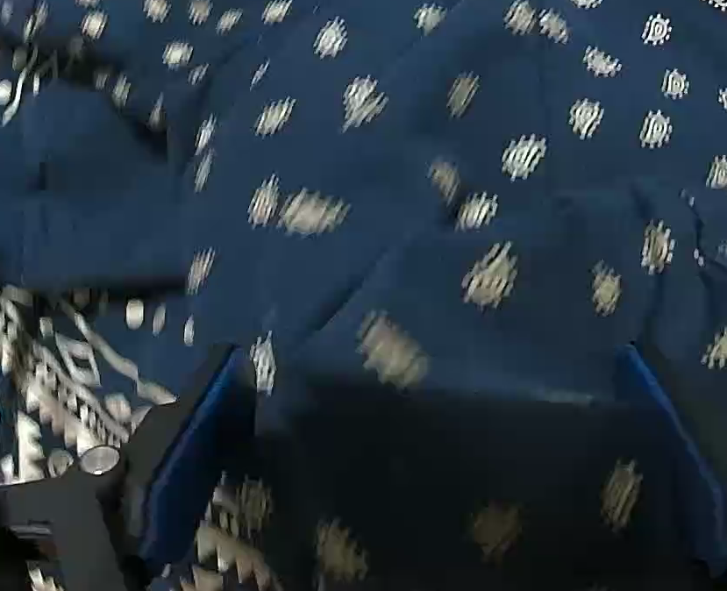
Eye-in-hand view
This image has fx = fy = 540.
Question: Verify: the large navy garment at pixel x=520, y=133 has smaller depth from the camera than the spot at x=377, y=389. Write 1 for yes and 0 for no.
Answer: 0

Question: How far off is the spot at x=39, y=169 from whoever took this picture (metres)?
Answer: Approximately 0.182 m

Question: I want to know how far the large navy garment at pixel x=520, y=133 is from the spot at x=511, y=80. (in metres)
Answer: Approximately 0.016 m

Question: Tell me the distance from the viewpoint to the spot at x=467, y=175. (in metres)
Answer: Approximately 0.135 m

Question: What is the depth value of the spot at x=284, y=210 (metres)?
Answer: Approximately 0.139 m

